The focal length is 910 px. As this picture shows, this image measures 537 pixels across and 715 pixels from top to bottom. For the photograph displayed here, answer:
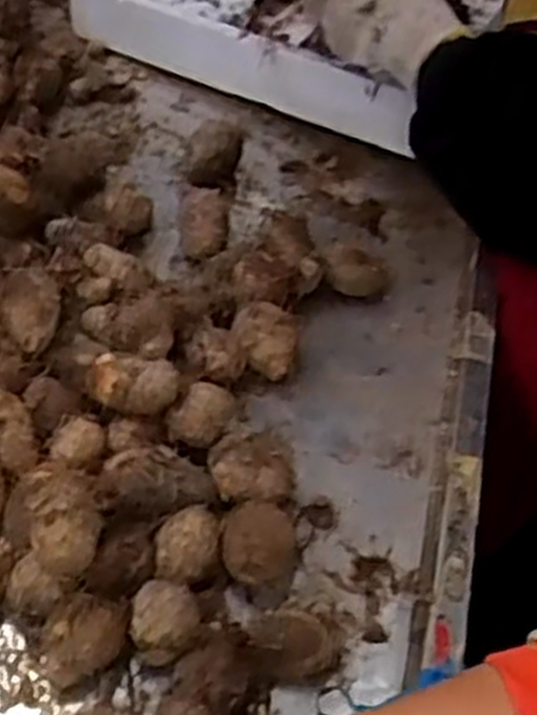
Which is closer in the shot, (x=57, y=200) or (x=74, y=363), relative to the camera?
(x=74, y=363)

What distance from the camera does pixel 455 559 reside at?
1.789 feet

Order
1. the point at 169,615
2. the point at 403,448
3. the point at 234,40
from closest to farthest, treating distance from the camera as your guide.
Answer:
the point at 169,615, the point at 403,448, the point at 234,40

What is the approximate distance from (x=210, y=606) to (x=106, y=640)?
74 mm

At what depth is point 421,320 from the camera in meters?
0.681

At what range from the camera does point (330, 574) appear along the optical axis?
1.824 ft

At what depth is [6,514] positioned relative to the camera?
0.518 m

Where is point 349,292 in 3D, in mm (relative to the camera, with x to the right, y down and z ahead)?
(58, -47, 686)

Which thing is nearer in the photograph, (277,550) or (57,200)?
(277,550)

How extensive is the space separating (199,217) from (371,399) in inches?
7.28

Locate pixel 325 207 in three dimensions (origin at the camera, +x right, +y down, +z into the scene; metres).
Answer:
(0.044, -0.120, 0.747)

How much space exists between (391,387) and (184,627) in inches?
9.54

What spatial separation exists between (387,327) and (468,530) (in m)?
0.177

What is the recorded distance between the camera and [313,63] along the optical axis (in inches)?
28.90

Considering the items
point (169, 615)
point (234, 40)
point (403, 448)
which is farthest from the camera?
point (234, 40)

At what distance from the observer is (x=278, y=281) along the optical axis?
0.639 m

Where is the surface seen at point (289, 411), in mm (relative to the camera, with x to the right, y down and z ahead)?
(13, 37, 626)

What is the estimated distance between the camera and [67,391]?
0.577 m

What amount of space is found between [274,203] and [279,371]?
7.44 inches

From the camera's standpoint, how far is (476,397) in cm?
62.8

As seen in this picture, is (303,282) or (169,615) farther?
(303,282)

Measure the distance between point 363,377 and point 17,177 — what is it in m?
0.281

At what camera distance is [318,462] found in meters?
0.604
